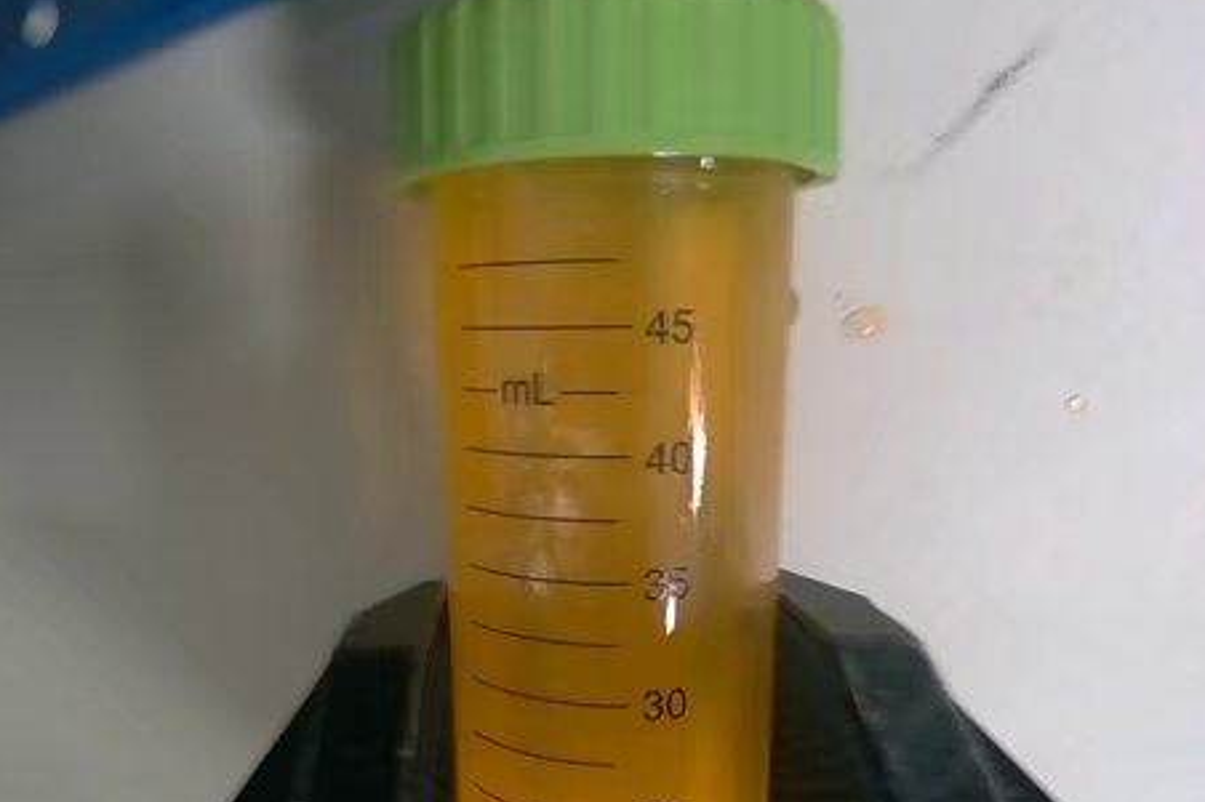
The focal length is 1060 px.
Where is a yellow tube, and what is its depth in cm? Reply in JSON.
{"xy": [614, 291], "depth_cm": 7.6}
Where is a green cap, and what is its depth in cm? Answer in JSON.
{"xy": [619, 62], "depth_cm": 7.1}
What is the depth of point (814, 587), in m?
0.091
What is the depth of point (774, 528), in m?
0.087
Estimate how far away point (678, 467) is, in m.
0.079
